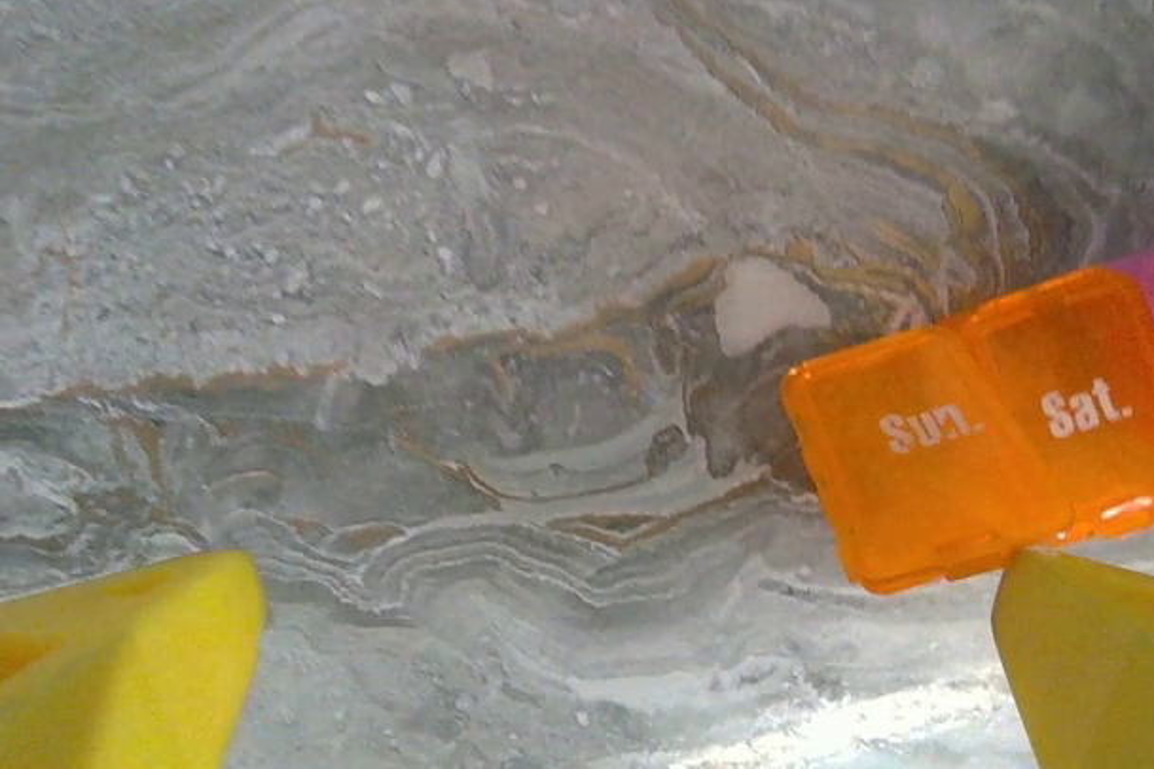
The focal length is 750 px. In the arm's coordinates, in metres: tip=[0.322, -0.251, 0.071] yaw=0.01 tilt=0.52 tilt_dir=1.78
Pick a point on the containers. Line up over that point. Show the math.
Containers: pixel (986, 429)
Where the gripper would land: (657, 509)
Gap right in the picture: about 0.054 m
Gap up in the picture: about 0.018 m
Picture right, in the arm's axes = (cos(yaw), sin(yaw)) = (cos(0.01), sin(0.01)) = (1.000, 0.010)
Picture up, in the arm's axes = (-sin(yaw), cos(yaw)) = (-0.010, 1.000)
Move = gap right * picture right + gap up * picture up = 0.054 * (1.000, 0.010) + 0.018 * (-0.010, 1.000) = (0.054, 0.019) m
New position = tip + move = (0.322, -0.251) + (0.054, 0.019) = (0.376, -0.232) m
Length of the move = sqrt(0.054^2 + 0.019^2) = 0.057 m
Already lined up (within 0.02 m)? 0.057 >= 0.02, so no
